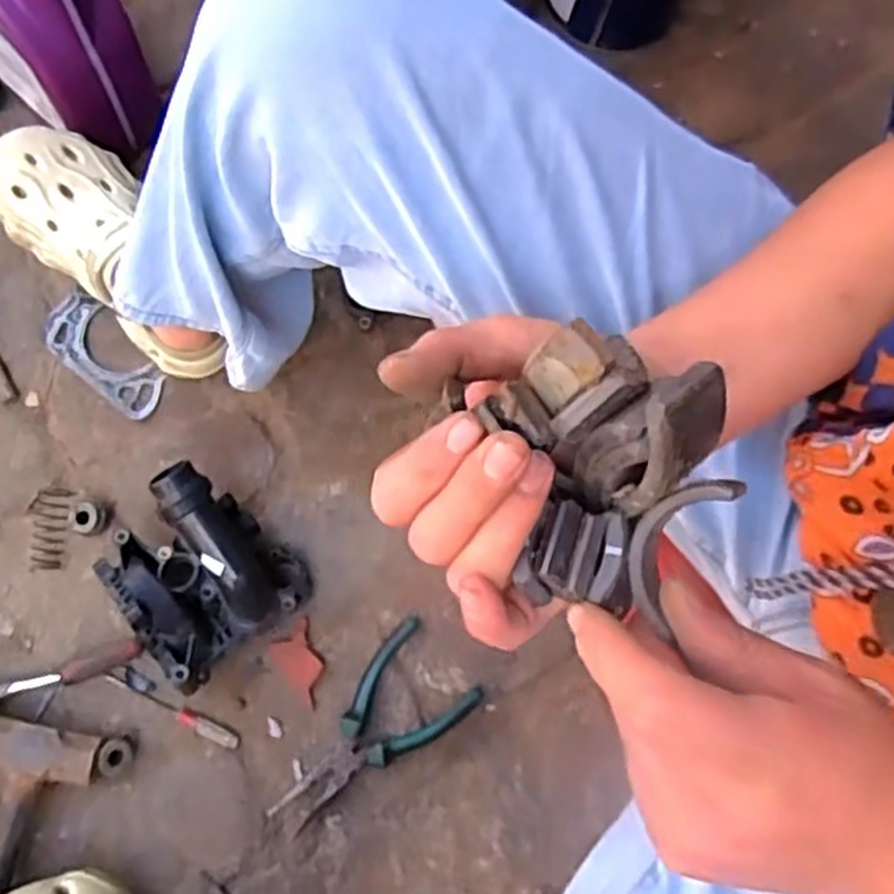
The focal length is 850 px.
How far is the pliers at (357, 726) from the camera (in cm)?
68.3
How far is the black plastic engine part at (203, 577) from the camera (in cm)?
68.8
